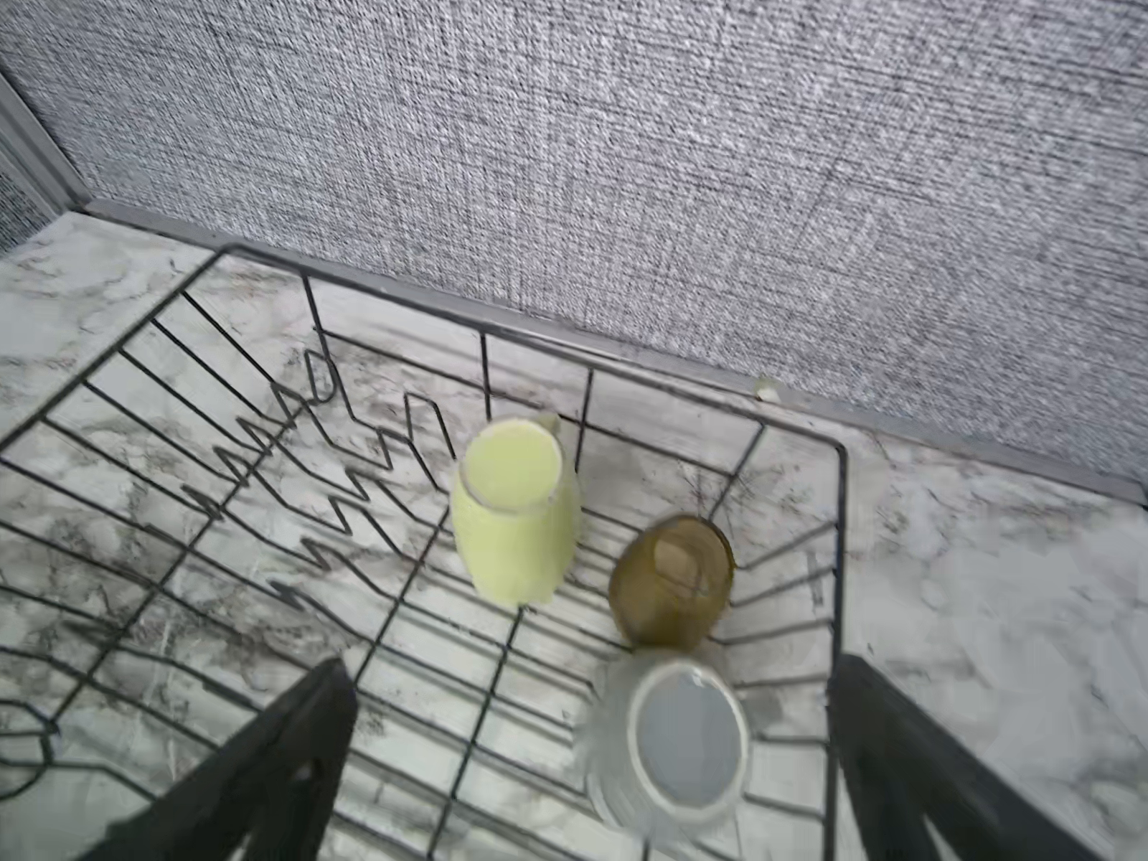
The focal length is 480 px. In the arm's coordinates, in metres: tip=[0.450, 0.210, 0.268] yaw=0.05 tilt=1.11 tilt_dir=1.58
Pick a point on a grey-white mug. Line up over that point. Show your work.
Grey-white mug: pixel (681, 737)
Where the gripper would land: (553, 765)
Offset right in the image ≈ 0.050 m
Offset up in the image ≈ 0.002 m
Image right, in the arm's axes = (cos(yaw), sin(yaw)) = (cos(0.05), sin(0.05)) = (0.999, 0.050)
Image up, in the arm's axes = (-sin(yaw), cos(yaw)) = (-0.050, 0.999)
Move = offset right · image right + offset up · image up = 0.050 · (0.999, 0.050) + 0.002 · (-0.050, 0.999) = (0.050, 0.004) m
New position = tip + move = (0.450, 0.210) + (0.050, 0.004) = (0.500, 0.214) m
Length of the move = √(0.050² + 0.004²) = 0.050 m
Lined up already (within 0.02 m)? 0.050 ≥ 0.02, so no
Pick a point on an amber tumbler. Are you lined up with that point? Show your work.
Amber tumbler: pixel (672, 582)
Where the gripper would land: (553, 765)
Offset right in the image ≈ 0.059 m
Offset up in the image ≈ 0.070 m
Image right, in the arm's axes = (cos(yaw), sin(yaw)) = (cos(0.05), sin(0.05)) = (0.999, 0.050)
Image up, in the arm's axes = (-sin(yaw), cos(yaw)) = (-0.050, 0.999)
Move = offset right · image right + offset up · image up = 0.059 · (0.999, 0.050) + 0.070 · (-0.050, 0.999) = (0.055, 0.073) m
New position = tip + move = (0.450, 0.210) + (0.055, 0.073) = (0.505, 0.283) m
Length of the move = √(0.055² + 0.073²) = 0.091 m
Lined up (within 0.02 m)? 0.091 ≥ 0.02, so no
